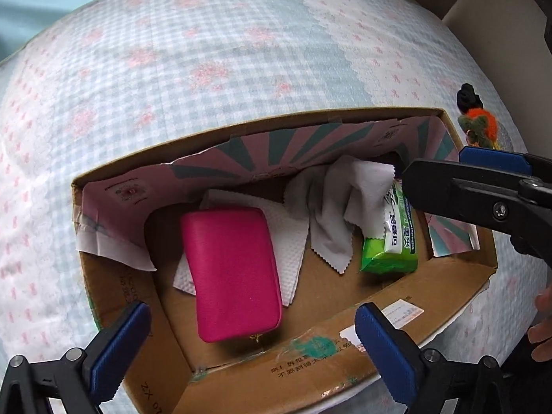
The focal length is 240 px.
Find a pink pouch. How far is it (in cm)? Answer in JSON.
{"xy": [228, 250], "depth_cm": 17.1}
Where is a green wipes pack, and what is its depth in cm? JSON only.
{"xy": [392, 254], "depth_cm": 18.9}
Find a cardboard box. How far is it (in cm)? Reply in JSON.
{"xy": [189, 387], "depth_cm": 16.3}
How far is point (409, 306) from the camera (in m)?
0.165
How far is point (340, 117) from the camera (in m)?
0.144
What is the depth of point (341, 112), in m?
0.141
